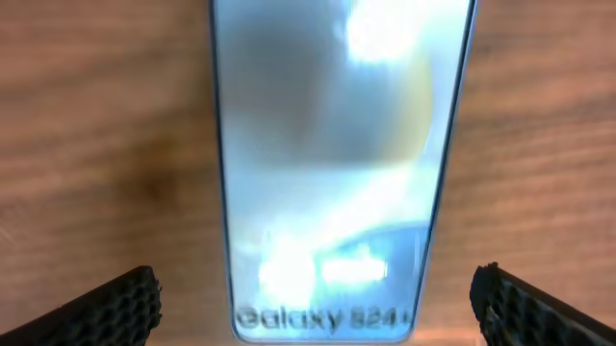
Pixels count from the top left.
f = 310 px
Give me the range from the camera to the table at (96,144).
10.5 cm

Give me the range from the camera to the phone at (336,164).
9.9 cm

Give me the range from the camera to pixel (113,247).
11.9 cm

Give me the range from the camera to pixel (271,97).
9.3 cm

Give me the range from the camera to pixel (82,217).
11.5 cm

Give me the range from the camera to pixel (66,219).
11.5 cm

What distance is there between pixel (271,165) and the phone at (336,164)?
2.0 cm

